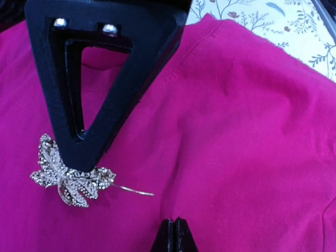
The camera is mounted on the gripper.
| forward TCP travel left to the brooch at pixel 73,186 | 0.5 cm |
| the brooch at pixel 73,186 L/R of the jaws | left |
